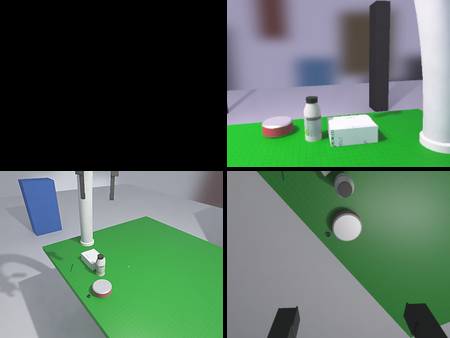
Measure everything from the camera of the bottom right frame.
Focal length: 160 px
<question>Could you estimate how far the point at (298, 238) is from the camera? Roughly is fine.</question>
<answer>122 centimeters</answer>
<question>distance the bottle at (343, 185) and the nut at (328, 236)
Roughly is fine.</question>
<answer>20 centimeters</answer>
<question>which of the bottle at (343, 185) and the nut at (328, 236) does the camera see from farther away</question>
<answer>The nut</answer>
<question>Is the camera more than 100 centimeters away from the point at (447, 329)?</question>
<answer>Yes</answer>
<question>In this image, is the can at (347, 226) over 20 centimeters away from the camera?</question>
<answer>Yes</answer>
